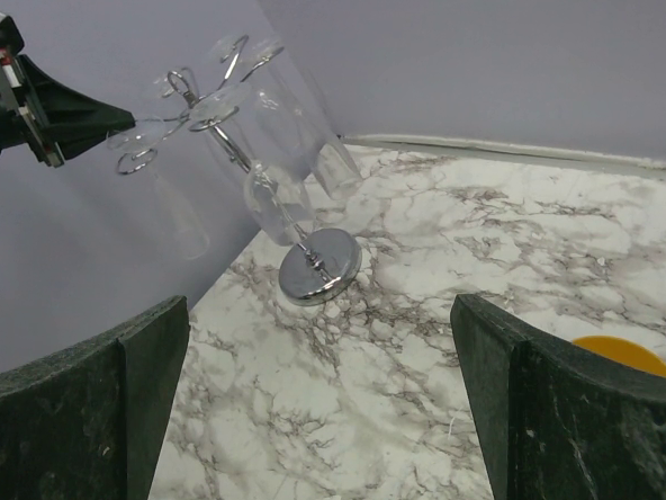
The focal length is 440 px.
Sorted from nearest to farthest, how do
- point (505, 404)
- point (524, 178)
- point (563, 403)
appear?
point (563, 403), point (505, 404), point (524, 178)

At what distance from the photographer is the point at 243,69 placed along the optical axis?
1.589 ft

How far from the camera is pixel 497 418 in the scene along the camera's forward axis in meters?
0.109

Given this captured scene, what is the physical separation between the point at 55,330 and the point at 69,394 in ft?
2.523

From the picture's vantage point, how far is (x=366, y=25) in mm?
716

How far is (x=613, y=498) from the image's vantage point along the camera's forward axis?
6.8cm

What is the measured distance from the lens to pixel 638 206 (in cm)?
53.3

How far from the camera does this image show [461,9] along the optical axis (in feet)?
1.928

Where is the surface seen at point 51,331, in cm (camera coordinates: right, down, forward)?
(-45.9, 13.3, 72.3)

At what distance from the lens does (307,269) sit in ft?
2.334

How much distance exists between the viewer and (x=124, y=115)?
46.2 cm

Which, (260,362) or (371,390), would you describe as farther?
(260,362)

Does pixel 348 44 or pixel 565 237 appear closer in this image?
pixel 565 237

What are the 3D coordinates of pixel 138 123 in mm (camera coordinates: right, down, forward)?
(-210, -137, 480)

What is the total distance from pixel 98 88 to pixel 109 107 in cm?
28.1

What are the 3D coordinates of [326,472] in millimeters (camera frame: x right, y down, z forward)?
(-7, 254, 506)

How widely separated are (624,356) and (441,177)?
48.8 cm

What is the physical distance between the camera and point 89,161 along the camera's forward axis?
701mm

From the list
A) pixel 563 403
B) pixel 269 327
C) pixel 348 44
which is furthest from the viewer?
pixel 348 44

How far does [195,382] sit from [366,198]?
0.419 meters

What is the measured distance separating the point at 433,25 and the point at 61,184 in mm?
611

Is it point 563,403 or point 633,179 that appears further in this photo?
point 633,179

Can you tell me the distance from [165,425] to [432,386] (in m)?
0.430
